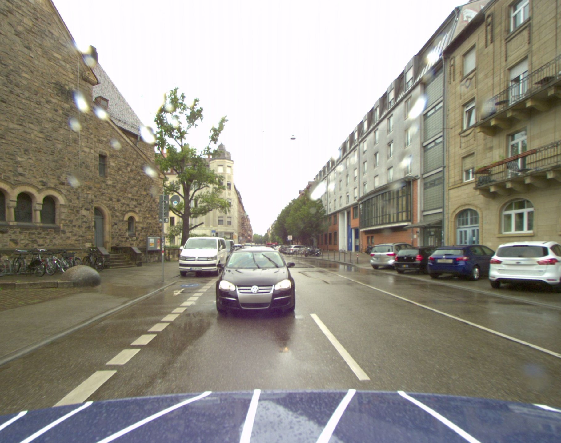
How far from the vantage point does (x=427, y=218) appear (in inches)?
1002

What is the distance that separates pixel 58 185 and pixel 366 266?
19691 millimetres

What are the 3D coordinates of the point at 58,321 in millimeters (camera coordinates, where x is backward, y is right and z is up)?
(-5460, -4799, -2139)

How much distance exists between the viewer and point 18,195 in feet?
39.4

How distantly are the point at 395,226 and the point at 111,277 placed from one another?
2550cm

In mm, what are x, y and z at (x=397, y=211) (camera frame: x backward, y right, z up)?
(-28574, 11257, 776)

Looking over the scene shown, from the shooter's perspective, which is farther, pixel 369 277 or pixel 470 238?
pixel 470 238

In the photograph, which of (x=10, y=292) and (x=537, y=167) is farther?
(x=537, y=167)

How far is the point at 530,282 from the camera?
9048 mm

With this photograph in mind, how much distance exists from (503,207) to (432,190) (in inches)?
313

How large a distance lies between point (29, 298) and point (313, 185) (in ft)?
239

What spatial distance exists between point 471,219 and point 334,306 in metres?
19.4

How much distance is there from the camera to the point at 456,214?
2143 centimetres

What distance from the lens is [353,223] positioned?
143ft

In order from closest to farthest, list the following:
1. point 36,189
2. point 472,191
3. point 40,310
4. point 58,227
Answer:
point 40,310 < point 36,189 < point 58,227 < point 472,191

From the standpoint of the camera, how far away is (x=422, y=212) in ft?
84.9

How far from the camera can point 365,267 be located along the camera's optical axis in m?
20.7

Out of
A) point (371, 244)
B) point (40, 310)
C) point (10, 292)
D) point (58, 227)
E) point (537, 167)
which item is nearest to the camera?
point (40, 310)

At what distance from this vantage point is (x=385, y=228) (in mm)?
32397

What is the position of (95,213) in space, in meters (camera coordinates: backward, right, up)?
(-17.77, -12.32, 0.50)

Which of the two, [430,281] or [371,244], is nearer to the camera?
[430,281]

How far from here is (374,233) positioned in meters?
35.7

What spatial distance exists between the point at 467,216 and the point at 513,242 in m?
5.00
